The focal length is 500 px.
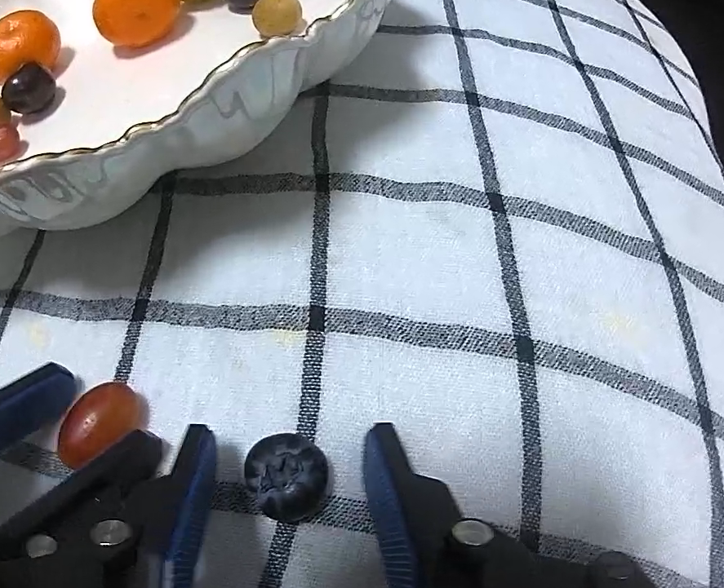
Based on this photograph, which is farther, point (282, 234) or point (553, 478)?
point (282, 234)

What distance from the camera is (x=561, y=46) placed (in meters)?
0.206

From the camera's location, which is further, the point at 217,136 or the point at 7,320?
the point at 7,320

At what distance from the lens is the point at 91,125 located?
0.189m

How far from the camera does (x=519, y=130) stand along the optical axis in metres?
0.178

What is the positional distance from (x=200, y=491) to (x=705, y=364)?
0.144 m

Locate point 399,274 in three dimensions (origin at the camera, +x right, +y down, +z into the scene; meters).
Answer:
(0.011, -0.006, 0.151)

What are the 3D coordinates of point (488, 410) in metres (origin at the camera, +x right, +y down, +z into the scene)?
(0.034, 0.031, 0.129)

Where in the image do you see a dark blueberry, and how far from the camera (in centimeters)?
(286,477), 11.2 centimeters

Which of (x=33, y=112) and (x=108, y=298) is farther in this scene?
(x=33, y=112)

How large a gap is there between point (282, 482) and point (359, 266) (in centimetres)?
7.0

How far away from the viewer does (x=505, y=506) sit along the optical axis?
116 mm

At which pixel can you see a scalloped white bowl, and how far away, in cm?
(201, 125), 11.8 cm

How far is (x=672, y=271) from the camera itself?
143mm

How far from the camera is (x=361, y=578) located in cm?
10.9

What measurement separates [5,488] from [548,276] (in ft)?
0.596

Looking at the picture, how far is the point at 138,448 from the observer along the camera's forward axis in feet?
0.380

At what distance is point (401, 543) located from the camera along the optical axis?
8.1cm

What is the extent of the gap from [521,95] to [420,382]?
129 mm
